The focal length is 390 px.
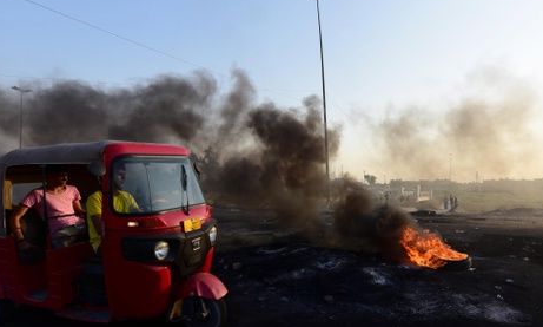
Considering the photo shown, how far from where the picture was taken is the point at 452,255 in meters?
9.08

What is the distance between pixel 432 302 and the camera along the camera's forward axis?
628 cm

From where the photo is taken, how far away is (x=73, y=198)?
5488 mm

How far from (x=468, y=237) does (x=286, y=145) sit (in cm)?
914

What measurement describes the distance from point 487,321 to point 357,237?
249 inches

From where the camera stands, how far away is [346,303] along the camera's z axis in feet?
20.6

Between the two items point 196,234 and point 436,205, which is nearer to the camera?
point 196,234

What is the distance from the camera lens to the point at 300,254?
30.8 ft

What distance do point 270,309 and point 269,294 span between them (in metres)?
0.79

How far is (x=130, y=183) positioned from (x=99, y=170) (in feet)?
1.46

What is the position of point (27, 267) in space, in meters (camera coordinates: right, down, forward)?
(-3.26, 1.38, 4.98)

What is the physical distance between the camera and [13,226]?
4.84m

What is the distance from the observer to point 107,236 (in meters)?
4.25

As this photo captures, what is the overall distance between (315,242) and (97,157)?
8664 millimetres

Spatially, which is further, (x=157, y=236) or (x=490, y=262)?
(x=490, y=262)

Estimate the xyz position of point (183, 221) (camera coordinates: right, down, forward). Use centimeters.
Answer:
(-105, 68, 455)

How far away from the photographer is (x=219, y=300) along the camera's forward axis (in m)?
4.80

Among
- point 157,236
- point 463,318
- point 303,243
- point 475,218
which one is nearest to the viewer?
point 157,236

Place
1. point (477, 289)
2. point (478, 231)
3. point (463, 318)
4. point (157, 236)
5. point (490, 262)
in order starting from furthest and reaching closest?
point (478, 231) > point (490, 262) > point (477, 289) > point (463, 318) > point (157, 236)

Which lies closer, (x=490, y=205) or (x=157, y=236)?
(x=157, y=236)

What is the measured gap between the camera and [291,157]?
19376mm

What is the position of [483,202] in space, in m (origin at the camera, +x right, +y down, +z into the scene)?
(26.36, 4.87, 50.54)

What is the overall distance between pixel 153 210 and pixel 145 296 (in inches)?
37.3
